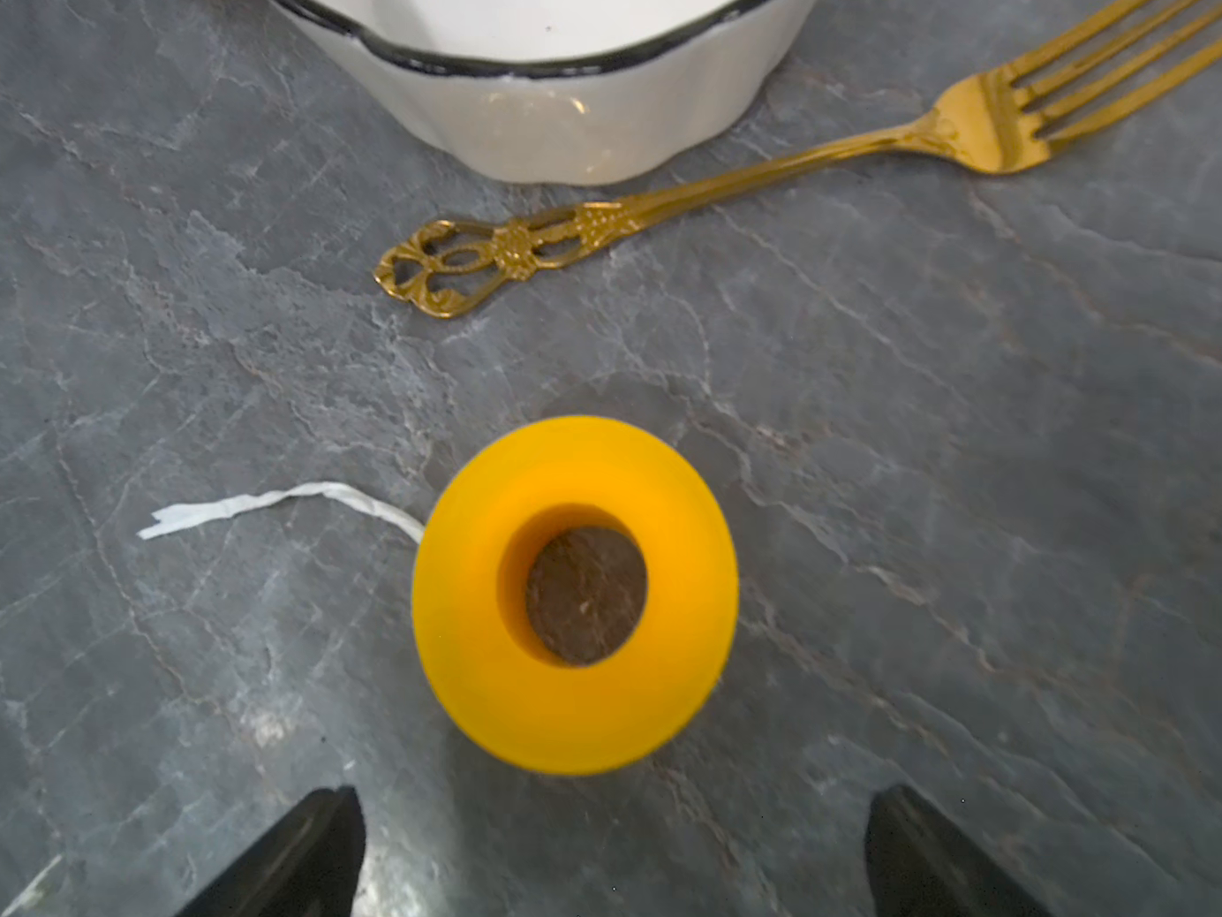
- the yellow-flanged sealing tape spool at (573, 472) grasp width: 6 cm
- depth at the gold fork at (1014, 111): 14 cm
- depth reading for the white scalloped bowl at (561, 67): 10 cm
